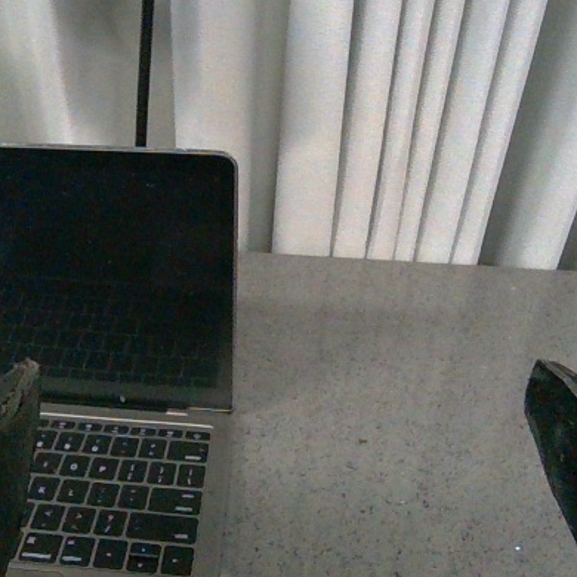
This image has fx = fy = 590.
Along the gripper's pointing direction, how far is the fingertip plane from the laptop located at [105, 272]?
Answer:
22.0 cm.
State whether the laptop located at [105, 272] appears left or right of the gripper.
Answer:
Left.
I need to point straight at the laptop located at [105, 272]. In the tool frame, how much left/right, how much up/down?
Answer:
8.1 cm to the left; 11.9 cm down.
